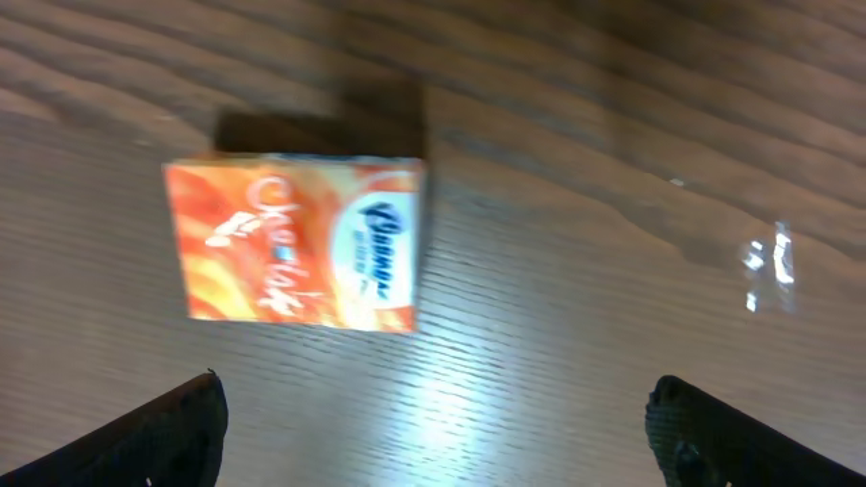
How far does the orange box seen at x=295, y=244 sit from the gripper fingertips?
Options: 34 millimeters | 63 millimeters
63 millimeters
